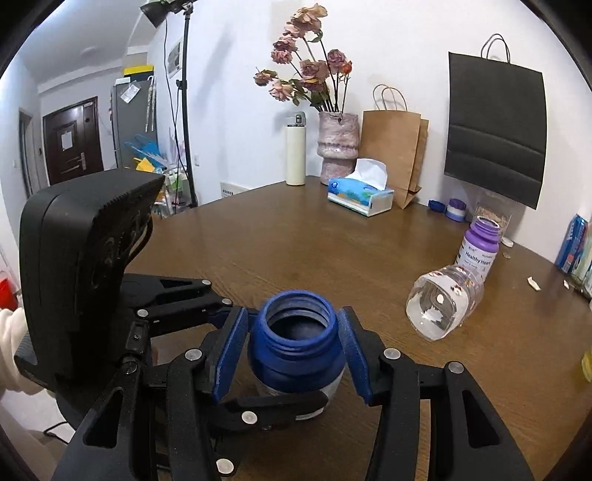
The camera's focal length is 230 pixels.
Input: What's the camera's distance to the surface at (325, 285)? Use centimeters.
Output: 28.4 cm
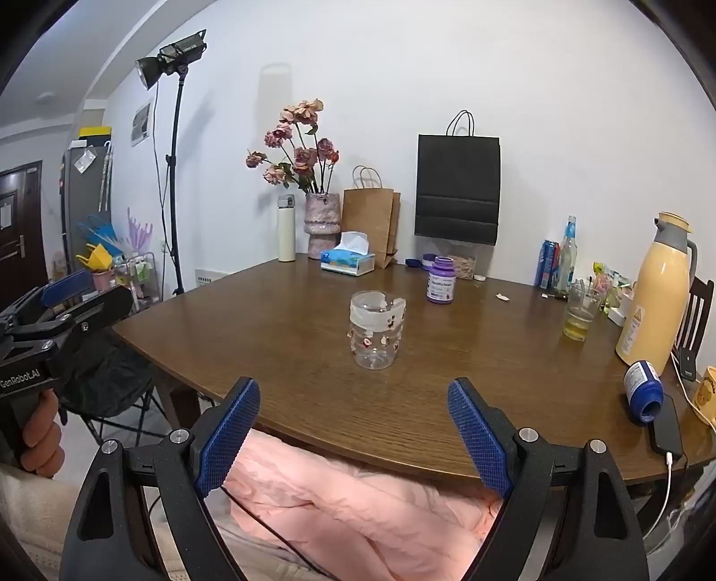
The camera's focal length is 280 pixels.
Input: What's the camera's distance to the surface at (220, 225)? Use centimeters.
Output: 122.9 cm
